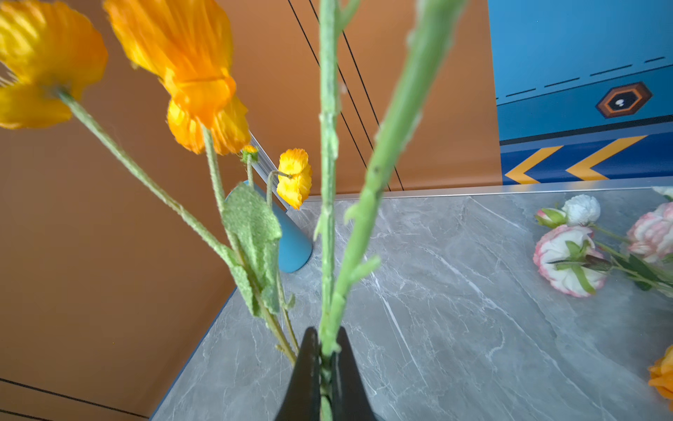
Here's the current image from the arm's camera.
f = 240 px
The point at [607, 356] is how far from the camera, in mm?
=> about 247 mm
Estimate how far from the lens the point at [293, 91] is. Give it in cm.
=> about 53.3 cm
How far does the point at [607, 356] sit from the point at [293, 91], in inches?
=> about 23.9 in
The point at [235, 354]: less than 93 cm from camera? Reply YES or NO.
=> YES
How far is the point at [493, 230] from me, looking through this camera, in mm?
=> about 394 mm
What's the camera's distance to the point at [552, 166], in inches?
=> about 16.0 in
